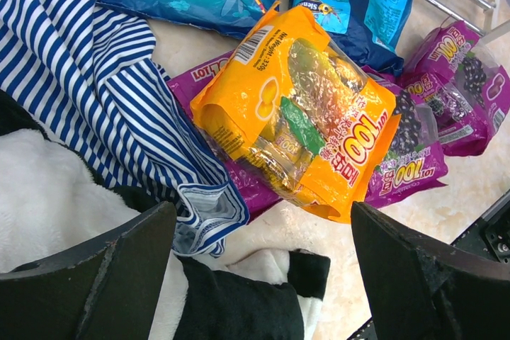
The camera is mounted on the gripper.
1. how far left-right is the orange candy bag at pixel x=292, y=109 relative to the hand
Right 2.4cm
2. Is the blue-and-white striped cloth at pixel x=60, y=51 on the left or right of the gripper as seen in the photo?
Left
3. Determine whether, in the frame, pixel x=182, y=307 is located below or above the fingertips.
Below
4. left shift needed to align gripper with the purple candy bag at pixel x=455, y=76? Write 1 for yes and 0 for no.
0
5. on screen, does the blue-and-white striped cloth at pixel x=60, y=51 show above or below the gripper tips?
Above
